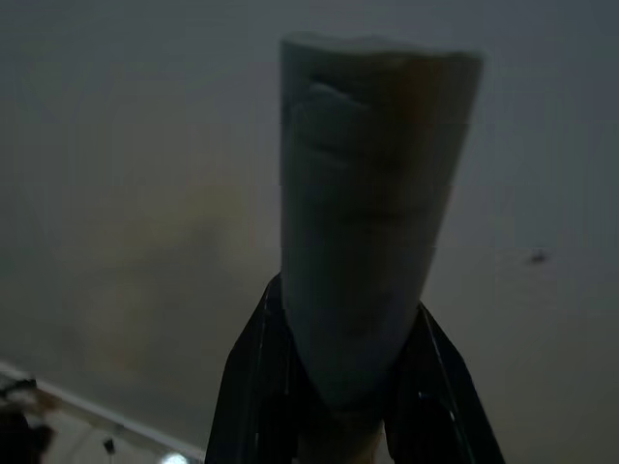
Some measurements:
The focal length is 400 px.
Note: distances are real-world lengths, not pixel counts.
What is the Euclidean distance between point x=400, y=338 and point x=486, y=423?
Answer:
About 1.9 cm apart.
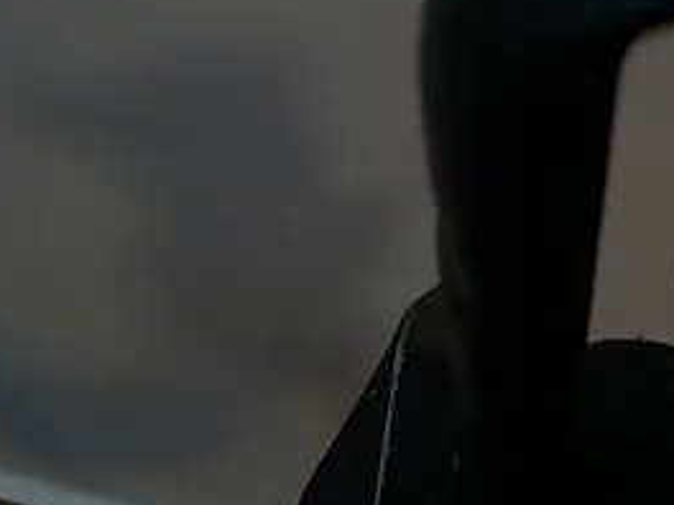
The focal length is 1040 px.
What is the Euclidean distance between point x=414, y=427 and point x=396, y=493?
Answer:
About 0.6 cm apart.
